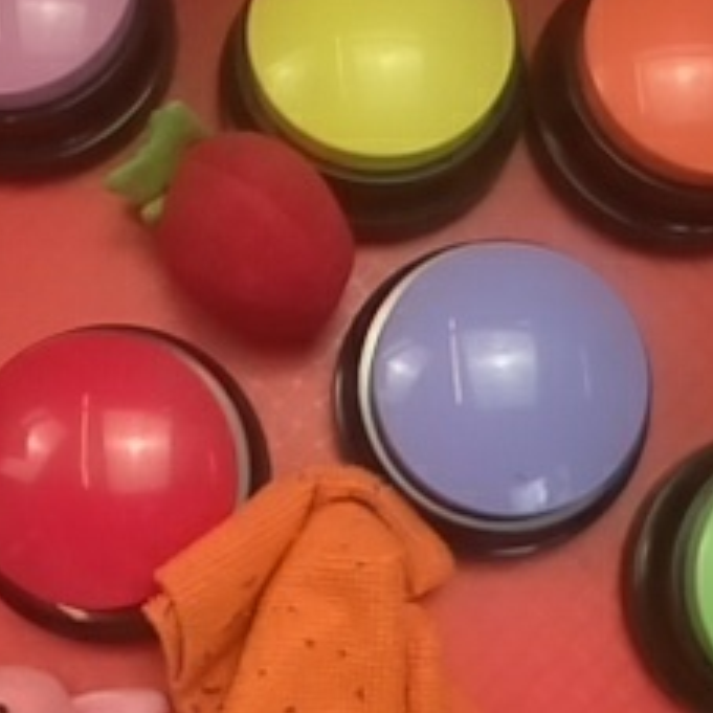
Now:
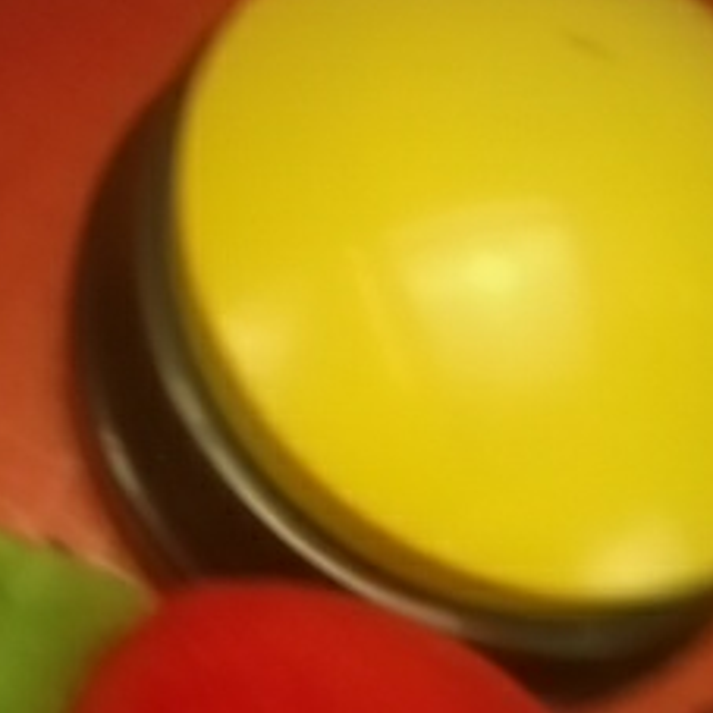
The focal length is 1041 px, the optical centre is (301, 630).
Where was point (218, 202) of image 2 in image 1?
[258, 11]
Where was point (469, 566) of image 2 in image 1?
[309, 137]
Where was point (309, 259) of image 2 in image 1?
[280, 32]
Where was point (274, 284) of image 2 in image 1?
[268, 39]
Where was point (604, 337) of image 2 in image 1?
[372, 68]
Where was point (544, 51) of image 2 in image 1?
out of view
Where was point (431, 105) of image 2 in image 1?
out of view
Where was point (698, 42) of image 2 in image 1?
out of view
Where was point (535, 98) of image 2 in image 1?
out of view
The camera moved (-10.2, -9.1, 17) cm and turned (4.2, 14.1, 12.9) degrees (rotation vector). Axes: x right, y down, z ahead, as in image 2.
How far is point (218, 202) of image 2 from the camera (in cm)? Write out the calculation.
In image 1: (258, 11)
Lens distortion: too large to triangulate
Depth ≈ 8.8 cm
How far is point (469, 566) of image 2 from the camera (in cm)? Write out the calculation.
In image 1: (309, 137)
Lens distortion: too large to triangulate
Depth ≈ 8.7 cm
